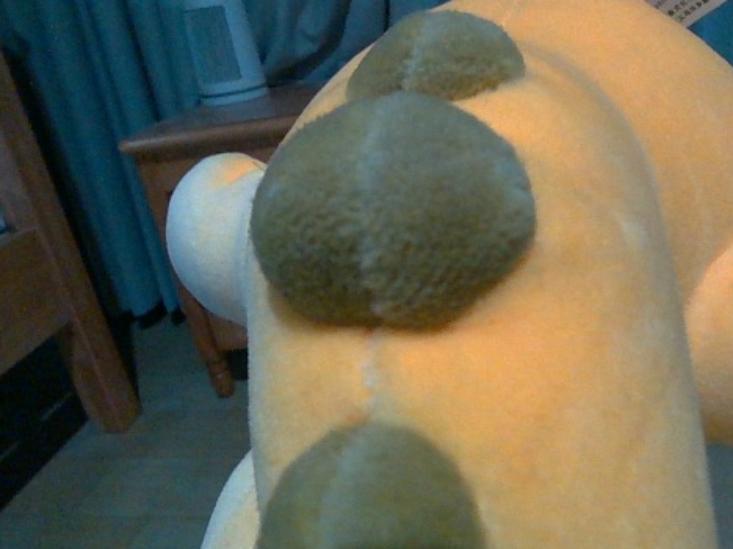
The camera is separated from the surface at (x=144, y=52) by 118.9cm.
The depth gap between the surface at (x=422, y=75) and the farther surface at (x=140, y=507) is 88.3cm.
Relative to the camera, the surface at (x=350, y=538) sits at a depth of 5.5cm.
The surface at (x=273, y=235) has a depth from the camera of 6.3cm.
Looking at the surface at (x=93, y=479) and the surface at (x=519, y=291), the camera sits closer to the surface at (x=519, y=291).
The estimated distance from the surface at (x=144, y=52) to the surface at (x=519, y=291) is 127.6cm.
